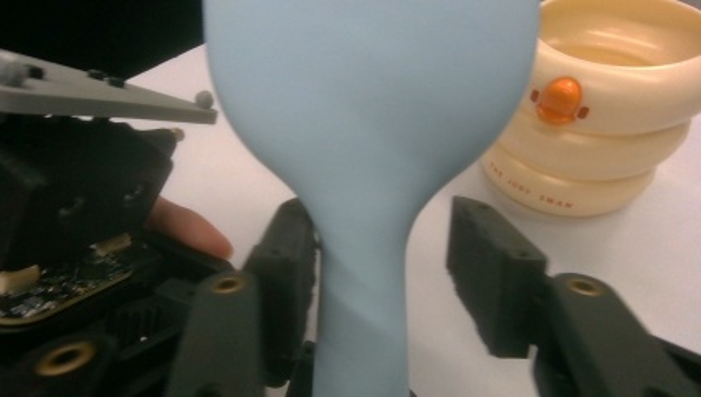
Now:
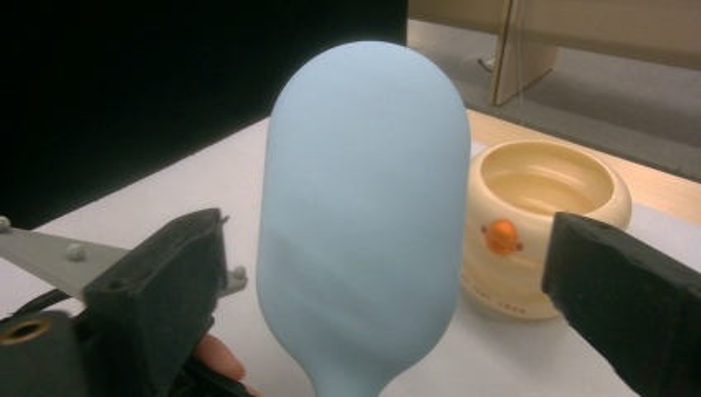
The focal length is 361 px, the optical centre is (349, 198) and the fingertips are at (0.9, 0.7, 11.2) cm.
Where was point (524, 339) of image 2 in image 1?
[564, 239]
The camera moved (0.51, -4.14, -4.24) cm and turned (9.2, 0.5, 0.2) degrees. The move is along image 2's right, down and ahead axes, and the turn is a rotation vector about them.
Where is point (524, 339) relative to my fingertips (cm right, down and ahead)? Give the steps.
Match in image 1: (564, 239)
Lens distortion: small
With the camera's turn undone = (564, 239) rotated by (-9.2, -0.5, -0.2) degrees = (567, 298)
Parallax in x = 567 - 524 = 43 px
Pixels from centre = 567 - 349 = 218 px
Depth = (focal length * move right - pixels from centre * move ahead) / parallax = (361 * 0.51 - 218 * (-4.24)) / 43 = (184.11 - (-924.32)) / 43 = 1108.43 / 43 = 25.8 cm
Right of the camera: about 12.6 cm
Down from the camera: about 10.2 cm
From the fingertips = (right, down, depth) - fingertips = (12.6, 10.2, 25.8) - (0.9, 0.7, 11.2) = (11.7, 9.5, 14.6) cm
Between the fingers? no
